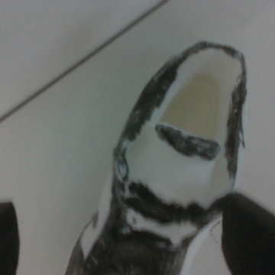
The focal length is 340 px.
[request] What left/right and up/down correction puts the sneaker at (178, 153) dead ahead of the jaws, in cm?
[reply] right by 2.2, then up by 1.6
